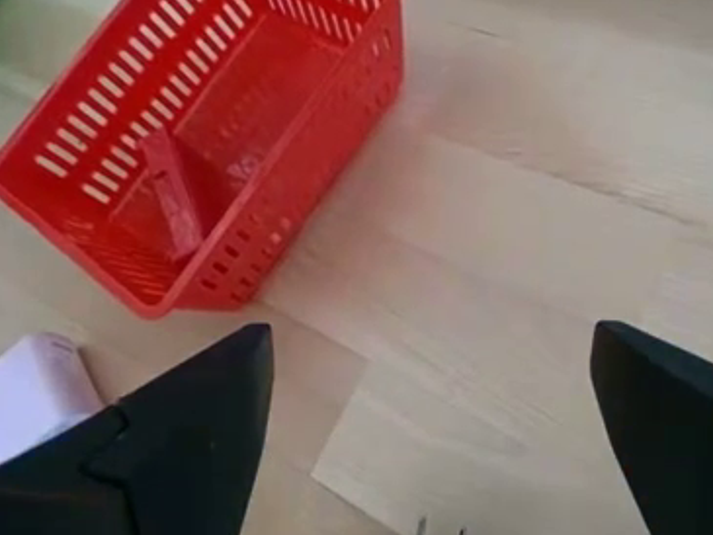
To line the gripper up with the small white block seen at 34,395, it should move 145mm left and 86mm down.
Depth-wise, along the approach, the small white block seen at 34,395 lies in front of the fingers by 111mm.
